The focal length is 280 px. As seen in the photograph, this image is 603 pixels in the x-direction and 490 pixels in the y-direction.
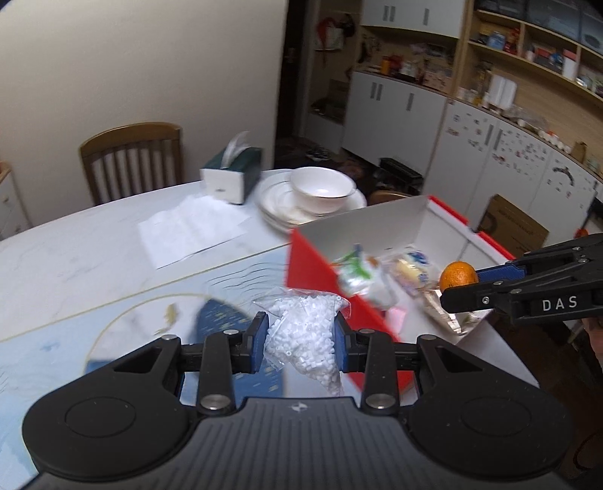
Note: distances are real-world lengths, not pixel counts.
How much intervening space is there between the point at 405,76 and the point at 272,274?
237.4cm

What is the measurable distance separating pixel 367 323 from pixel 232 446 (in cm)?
21.8

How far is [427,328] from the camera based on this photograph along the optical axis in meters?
0.36

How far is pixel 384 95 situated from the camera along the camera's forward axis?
2030 mm

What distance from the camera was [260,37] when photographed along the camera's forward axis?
1.00m

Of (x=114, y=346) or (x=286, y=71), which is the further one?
(x=286, y=71)

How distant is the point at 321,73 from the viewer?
2.61m

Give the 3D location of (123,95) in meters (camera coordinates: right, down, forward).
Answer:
(-0.705, -0.627, 0.847)

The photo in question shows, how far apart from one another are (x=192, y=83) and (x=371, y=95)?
170.6 cm

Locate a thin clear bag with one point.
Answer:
[302,332]

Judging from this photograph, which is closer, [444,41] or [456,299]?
[456,299]

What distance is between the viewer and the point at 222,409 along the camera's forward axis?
57 millimetres

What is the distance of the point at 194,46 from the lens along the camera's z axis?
0.88 meters

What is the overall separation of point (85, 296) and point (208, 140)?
1047 millimetres

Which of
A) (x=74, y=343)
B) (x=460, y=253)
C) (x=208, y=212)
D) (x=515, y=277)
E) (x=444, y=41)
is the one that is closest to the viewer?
(x=515, y=277)

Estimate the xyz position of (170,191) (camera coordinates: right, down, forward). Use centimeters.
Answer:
(-28.9, -13.4, 57.8)

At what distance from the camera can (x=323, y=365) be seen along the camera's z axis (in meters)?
0.13

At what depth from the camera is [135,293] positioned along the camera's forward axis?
35.7 centimetres
